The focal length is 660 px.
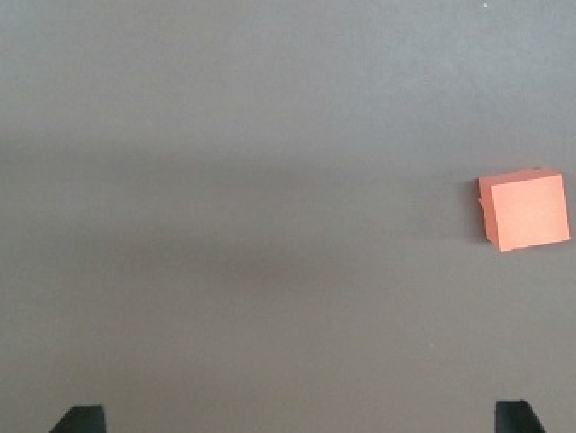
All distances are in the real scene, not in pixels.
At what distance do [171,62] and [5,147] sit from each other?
0.181m

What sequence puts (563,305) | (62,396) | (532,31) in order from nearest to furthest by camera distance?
(532,31) < (563,305) < (62,396)

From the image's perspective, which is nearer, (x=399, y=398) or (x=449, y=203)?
(x=449, y=203)

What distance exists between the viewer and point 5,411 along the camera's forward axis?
2.311 feet

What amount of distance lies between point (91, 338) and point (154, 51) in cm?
28.8

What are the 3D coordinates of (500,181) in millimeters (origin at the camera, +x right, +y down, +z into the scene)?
(185, -30, 561)

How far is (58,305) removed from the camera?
0.676 m

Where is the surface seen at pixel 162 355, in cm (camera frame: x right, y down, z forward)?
(-12.2, 13.6, 67.5)

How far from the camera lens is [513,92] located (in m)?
0.587

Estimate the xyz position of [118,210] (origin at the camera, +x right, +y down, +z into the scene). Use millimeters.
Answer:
(-161, -7, 651)

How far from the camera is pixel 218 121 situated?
623 mm

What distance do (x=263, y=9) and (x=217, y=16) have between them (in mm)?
43

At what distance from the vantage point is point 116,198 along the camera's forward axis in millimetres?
649

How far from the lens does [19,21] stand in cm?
62.5

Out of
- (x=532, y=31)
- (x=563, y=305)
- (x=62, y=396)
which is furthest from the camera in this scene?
(x=62, y=396)

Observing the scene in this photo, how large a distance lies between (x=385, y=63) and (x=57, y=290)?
38.8 centimetres

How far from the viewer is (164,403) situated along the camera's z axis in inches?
26.94

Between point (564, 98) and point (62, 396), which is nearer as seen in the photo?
point (564, 98)

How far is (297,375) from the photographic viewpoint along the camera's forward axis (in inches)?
26.13

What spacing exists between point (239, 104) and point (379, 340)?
263 millimetres

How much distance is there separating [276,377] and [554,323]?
27.6cm

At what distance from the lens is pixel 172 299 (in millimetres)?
662

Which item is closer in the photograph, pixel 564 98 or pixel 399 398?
pixel 564 98
